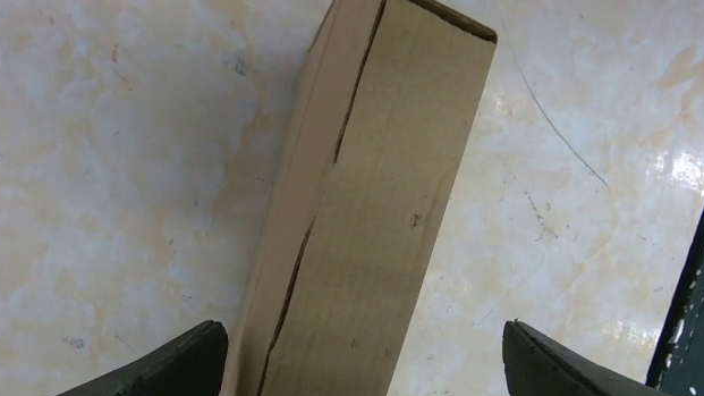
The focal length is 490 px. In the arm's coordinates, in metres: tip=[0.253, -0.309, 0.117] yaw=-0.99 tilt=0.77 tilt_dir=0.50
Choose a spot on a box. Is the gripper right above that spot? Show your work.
Box: pixel (399, 56)
Going straight down, the gripper lands at: (359, 327)
Gap right in the picture ≈ 0.011 m
Gap up in the picture ≈ 0.084 m
Picture right, in the arm's axes = (cos(yaw), sin(yaw)) = (cos(-0.99), sin(-0.99)) = (0.549, -0.836)
Picture up, in the arm's axes = (-sin(yaw), cos(yaw)) = (0.836, 0.549)
Move = gap right * picture right + gap up * picture up = 0.011 * (0.549, -0.836) + 0.084 * (0.836, 0.549) = (0.076, 0.037) m
New position = tip + move = (0.253, -0.309) + (0.076, 0.037) = (0.329, -0.272) m
Distance to move = sqrt(0.076^2 + 0.037^2) = 0.085 m
Lined up (within 0.02 m)? 0.085 >= 0.02, so no
